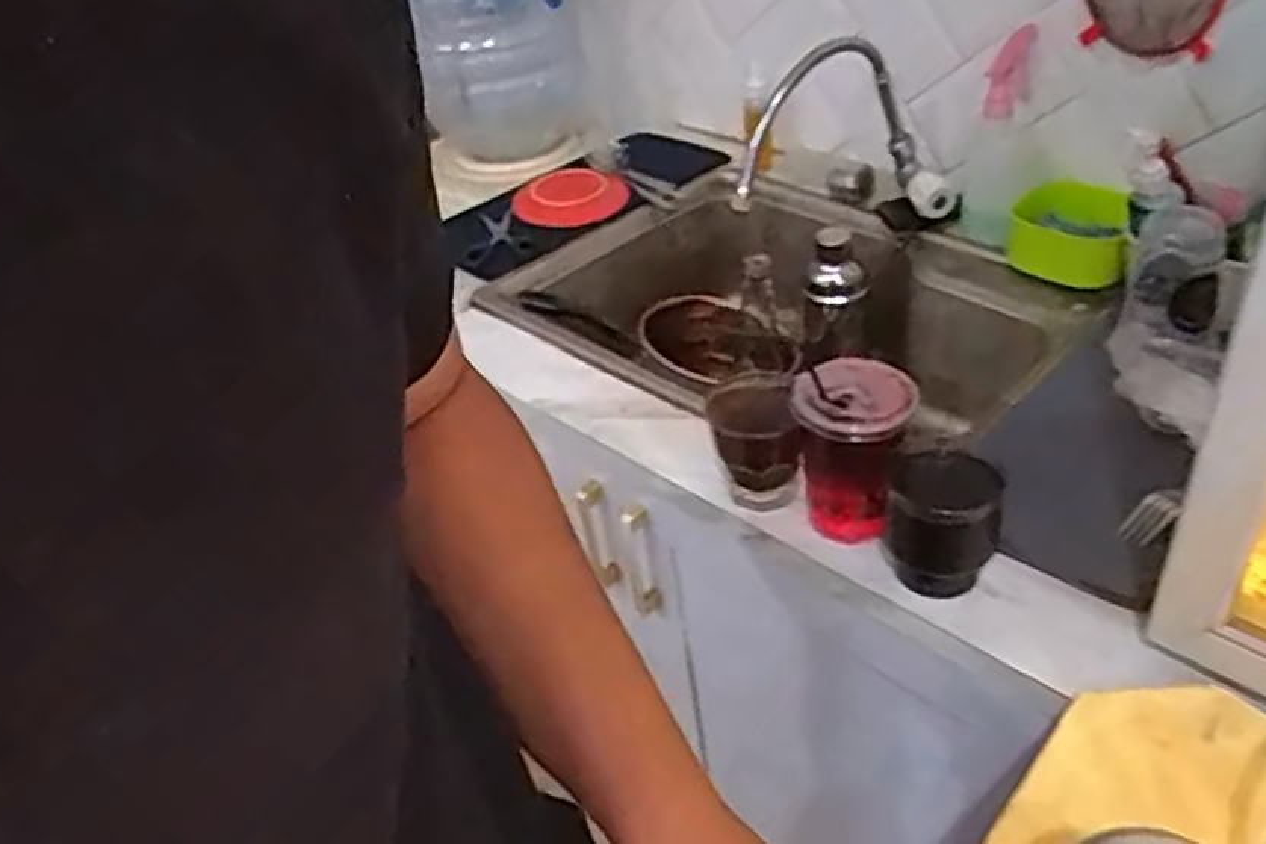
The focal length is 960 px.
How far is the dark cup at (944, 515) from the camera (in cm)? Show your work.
Endpoints: (943, 449), (943, 598)
True span ≈ 10.5 cm
Span in the image = 598 - 449 = 149 px
Distance = focal length × true span / span in the image = 960 × 10.5 / 149 = 67.7 cm
